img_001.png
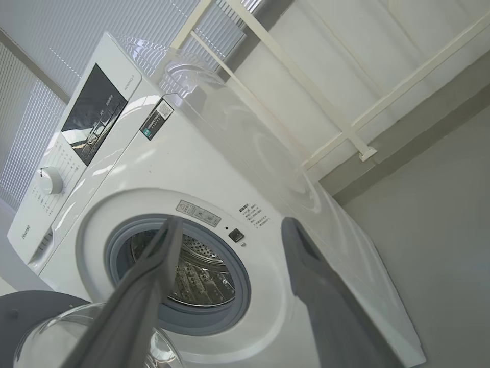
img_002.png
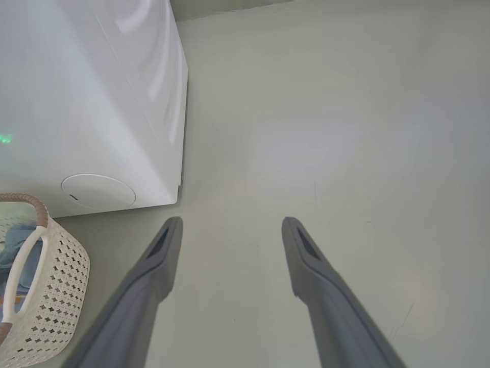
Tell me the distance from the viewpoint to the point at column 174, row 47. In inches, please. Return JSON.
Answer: {"value_in": 19.7}
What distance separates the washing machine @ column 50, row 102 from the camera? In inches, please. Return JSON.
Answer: {"value_in": 8.8}
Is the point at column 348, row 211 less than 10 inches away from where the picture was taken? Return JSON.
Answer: {"value": false}
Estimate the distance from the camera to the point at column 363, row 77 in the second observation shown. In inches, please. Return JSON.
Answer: {"value_in": 22.0}
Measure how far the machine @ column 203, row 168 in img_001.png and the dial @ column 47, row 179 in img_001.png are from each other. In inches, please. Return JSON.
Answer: {"value_in": 12.1}
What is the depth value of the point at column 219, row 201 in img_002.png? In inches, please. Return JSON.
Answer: {"value_in": 16.8}
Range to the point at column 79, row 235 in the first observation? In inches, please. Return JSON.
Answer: {"value_in": 18.9}
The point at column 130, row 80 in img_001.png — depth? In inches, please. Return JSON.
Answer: {"value_in": 13.8}
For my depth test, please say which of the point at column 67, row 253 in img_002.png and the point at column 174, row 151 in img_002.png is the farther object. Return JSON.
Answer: {"value": "point at column 174, row 151 in img_002.png"}
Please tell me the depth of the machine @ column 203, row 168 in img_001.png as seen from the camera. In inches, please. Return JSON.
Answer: {"value_in": 14.7}
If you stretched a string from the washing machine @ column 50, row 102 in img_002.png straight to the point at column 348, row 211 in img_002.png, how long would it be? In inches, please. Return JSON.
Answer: {"value_in": 15.8}
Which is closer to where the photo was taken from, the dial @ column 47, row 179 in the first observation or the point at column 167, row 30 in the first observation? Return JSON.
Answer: {"value": "dial @ column 47, row 179 in the first observation"}
